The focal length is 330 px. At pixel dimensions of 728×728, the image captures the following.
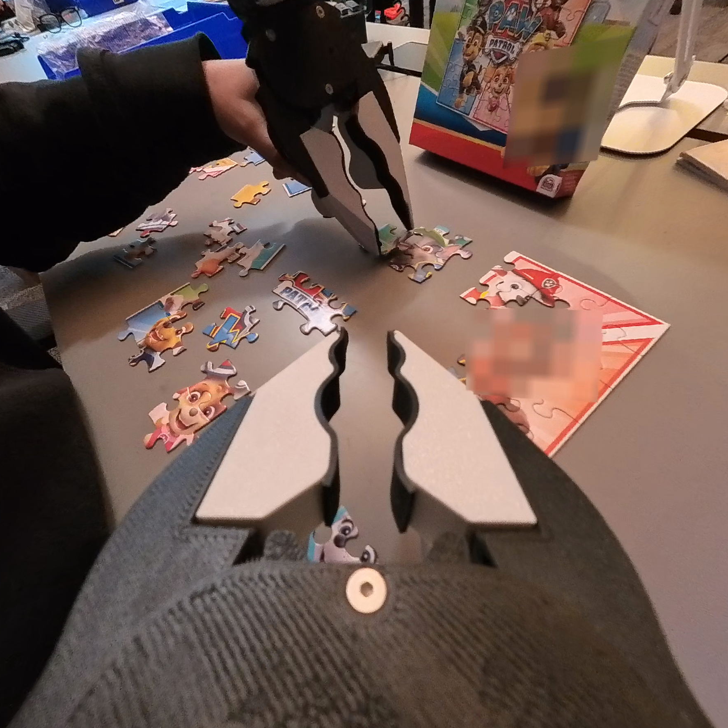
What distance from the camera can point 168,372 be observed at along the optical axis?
26.0cm

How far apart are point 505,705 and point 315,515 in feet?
0.14

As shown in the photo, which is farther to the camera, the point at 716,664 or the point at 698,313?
the point at 698,313

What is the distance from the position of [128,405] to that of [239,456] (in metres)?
0.23

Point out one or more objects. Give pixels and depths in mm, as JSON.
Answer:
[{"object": "puzzle box", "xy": [477, 96], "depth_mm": 295}, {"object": "grey counter", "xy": [639, 543], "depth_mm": 153}]

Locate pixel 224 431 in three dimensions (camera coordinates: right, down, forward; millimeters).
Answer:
(-35, 17, 83)

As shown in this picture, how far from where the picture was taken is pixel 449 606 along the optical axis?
0.158 ft

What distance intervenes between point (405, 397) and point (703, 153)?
0.39 metres

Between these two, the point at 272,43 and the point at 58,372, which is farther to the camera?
the point at 58,372

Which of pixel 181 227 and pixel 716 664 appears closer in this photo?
pixel 716 664

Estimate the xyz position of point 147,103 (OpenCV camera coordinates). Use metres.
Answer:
(-0.165, -0.198, 0.254)

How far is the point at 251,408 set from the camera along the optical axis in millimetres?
90

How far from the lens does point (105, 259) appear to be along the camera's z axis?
365mm

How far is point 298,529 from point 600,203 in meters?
0.35

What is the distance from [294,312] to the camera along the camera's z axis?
10.84 inches

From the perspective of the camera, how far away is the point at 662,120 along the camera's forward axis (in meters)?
0.33

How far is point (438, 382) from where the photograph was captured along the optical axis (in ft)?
0.33

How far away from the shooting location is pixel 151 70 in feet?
0.82
